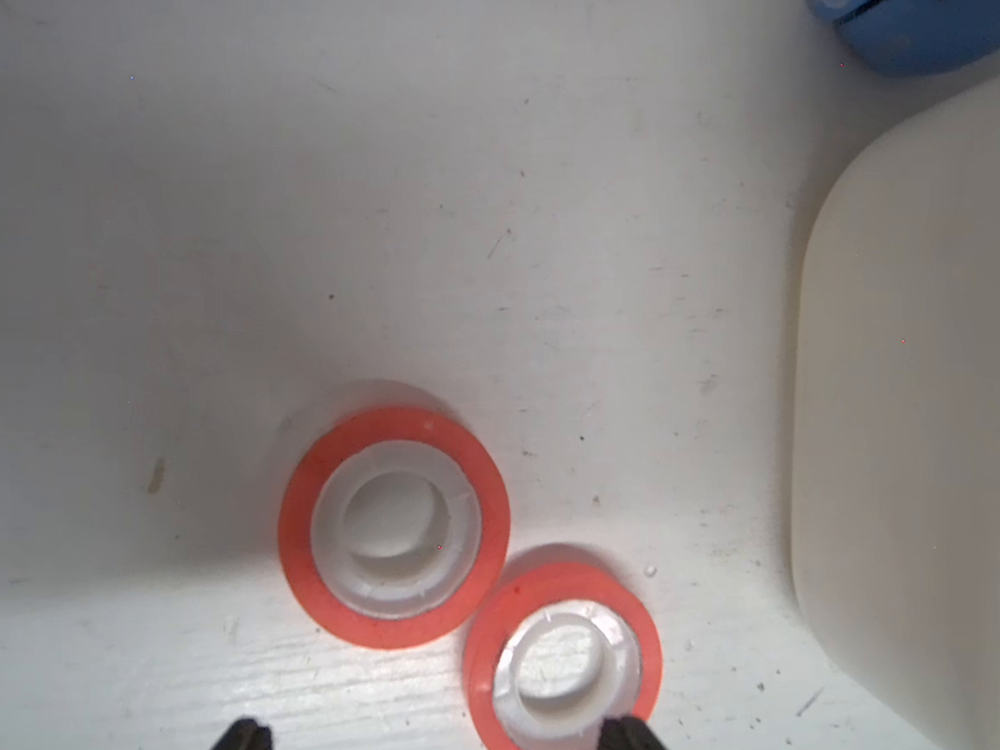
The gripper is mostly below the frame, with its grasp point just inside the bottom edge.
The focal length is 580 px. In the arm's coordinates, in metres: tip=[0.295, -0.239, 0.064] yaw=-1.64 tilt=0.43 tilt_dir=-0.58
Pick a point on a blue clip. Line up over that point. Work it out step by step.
Blue clip: pixel (918, 24)
Where the gripper would land: (401, 621)
Error right in the picture ≈ 0.119 m
Error up in the picture ≈ 0.130 m
Picture right, in the arm's axes = (cos(yaw), sin(yaw)) = (cos(-1.64), sin(-1.64)) = (-0.069, -0.998)
Picture up, in the arm's axes = (-sin(yaw), cos(yaw)) = (0.998, -0.069)
Move = error right × picture right + error up × picture up = 0.119 × (-0.069, -0.998) + 0.130 × (0.998, -0.069) = (0.122, -0.128) m
Goal = tip + move = (0.295, -0.239) + (0.122, -0.128) = (0.417, -0.367) m
Length of the move = √(0.122² + (-0.128)²) = 0.177 m
Lined up already (within 0.02 m)? 0.177 ≥ 0.02, so no
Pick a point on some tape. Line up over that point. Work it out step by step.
Tape: pixel (394, 524)
Where the gripper would land: (401, 621)
Error right in the picture ≈ -0.001 m
Error up in the picture ≈ 0.021 m
Picture right, in the arm's axes = (cos(yaw), sin(yaw)) = (cos(-1.64), sin(-1.64)) = (-0.069, -0.998)
Picture up, in the arm's axes = (-sin(yaw), cos(yaw)) = (0.998, -0.069)
Move = error right × picture right + error up × picture up = -0.001 × (-0.069, -0.998) + 0.021 × (0.998, -0.069) = (0.021, 0.000) m
Goal = tip + move = (0.295, -0.239) + (0.021, 0.000) = (0.316, -0.239) m
Length of the move = √(0.021² + 0.000²) = 0.021 m
Lined up already (within 0.02 m)? 0.021 ≥ 0.02, so no
